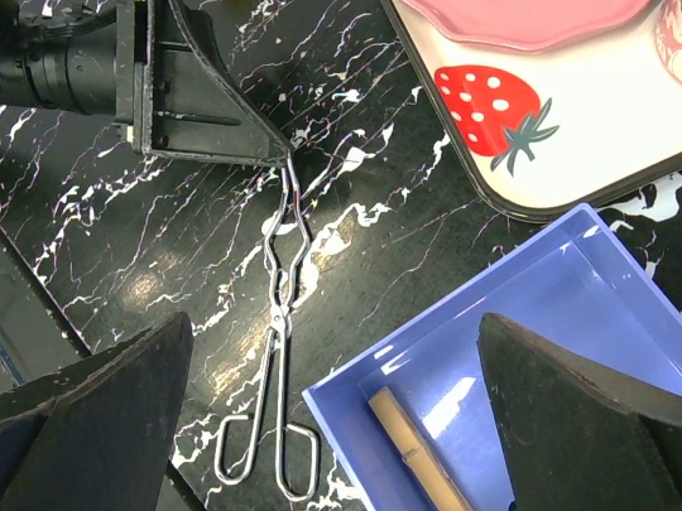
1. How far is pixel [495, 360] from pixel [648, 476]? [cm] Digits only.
6.5
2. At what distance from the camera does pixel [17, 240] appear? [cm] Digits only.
44.9
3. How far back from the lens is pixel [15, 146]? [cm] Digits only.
46.9
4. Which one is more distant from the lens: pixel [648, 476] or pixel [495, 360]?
pixel [495, 360]
